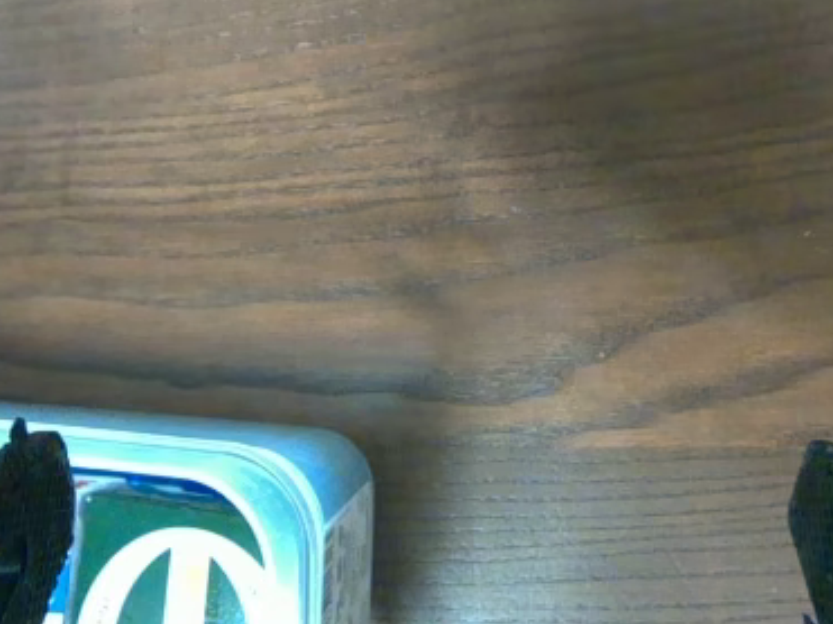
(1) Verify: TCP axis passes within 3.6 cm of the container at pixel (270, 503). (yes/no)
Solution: no
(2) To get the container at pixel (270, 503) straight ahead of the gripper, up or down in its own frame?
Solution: Go down.
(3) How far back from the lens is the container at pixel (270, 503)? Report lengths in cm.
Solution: Looks like 16.4 cm.
